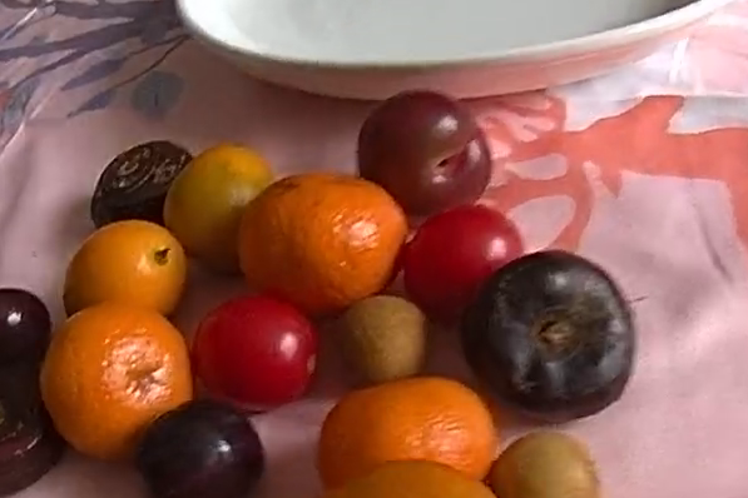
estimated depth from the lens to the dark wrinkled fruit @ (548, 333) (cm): 17
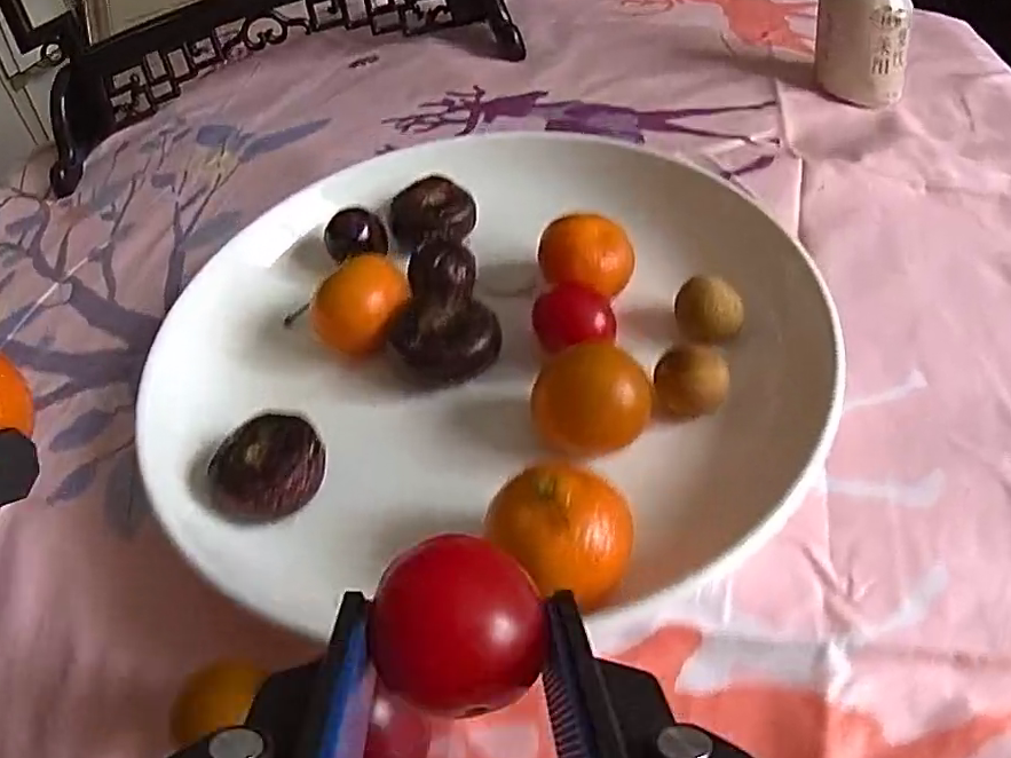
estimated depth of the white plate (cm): 24
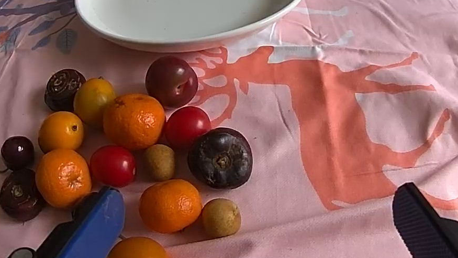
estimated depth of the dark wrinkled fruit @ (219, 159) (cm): 20
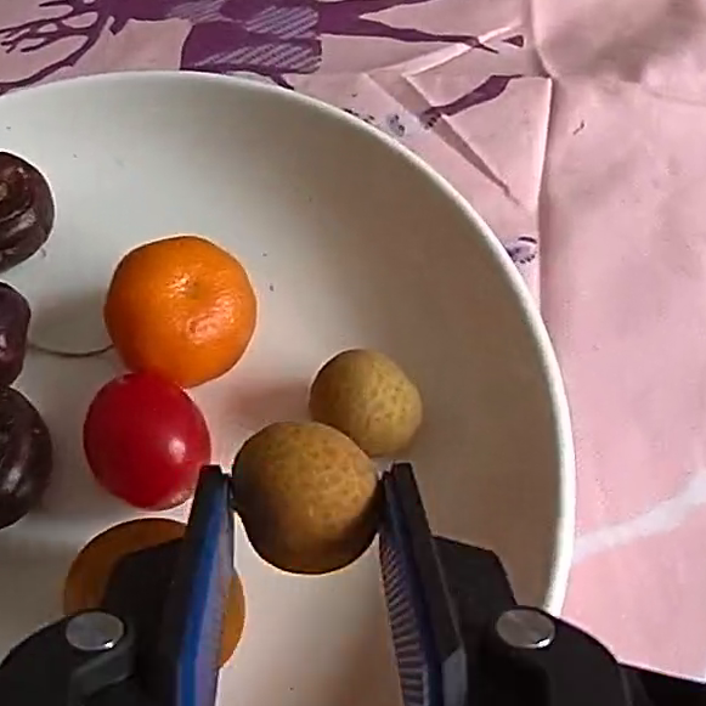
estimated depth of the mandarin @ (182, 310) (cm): 17
